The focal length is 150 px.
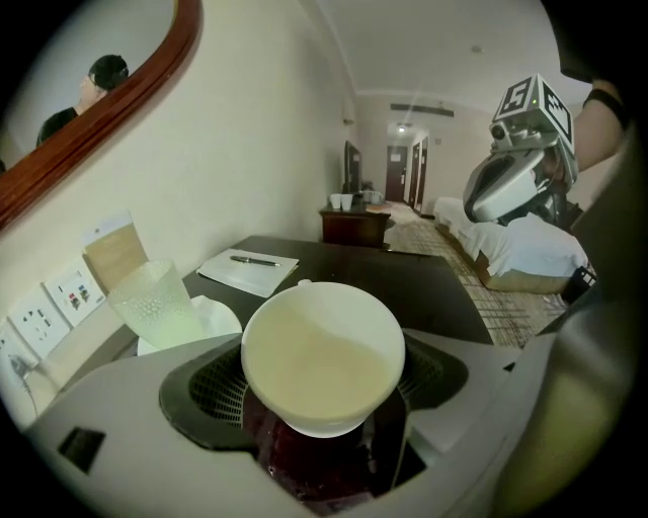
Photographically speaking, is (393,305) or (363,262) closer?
(393,305)

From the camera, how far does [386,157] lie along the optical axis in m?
3.04

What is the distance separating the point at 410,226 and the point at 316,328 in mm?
3235

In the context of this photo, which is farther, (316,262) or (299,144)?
(299,144)

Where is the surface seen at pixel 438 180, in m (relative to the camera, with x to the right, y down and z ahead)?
(2.657, -1.695, 2.710)

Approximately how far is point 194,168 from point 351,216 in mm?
865

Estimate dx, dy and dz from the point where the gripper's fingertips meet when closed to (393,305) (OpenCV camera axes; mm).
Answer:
(95, 16, 89)

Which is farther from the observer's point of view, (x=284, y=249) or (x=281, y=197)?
(x=281, y=197)

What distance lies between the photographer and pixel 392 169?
12.785ft

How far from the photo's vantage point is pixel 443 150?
7.795 feet

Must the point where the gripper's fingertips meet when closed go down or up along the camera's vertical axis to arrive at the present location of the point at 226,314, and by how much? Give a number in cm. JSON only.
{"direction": "down", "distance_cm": 2.4}

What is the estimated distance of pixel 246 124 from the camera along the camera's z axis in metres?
0.36

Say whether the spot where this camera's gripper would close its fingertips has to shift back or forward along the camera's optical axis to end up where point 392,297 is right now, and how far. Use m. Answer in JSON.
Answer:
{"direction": "forward", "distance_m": 0.101}

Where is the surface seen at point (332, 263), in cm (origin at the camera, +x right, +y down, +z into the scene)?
(2.5, 1.5, 30.3)

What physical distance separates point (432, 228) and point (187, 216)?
3.47 m

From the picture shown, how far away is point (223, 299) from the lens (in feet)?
0.71

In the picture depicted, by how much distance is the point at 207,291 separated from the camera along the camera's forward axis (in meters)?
0.23

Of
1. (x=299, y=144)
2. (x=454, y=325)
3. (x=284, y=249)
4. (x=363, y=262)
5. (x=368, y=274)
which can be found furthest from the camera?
(x=299, y=144)

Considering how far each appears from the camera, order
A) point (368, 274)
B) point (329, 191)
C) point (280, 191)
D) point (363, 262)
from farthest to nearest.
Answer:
1. point (329, 191)
2. point (280, 191)
3. point (363, 262)
4. point (368, 274)

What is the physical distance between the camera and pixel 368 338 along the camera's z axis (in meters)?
0.09

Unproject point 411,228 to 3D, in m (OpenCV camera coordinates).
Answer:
(1.725, -0.530, 2.611)

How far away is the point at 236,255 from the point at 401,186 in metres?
5.06

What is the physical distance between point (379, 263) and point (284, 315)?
9.53 inches

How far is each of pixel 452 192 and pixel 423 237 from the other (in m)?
1.72

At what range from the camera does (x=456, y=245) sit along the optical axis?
180.0 centimetres

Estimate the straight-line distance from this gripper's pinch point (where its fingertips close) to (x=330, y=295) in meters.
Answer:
0.02

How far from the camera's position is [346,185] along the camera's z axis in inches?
43.04
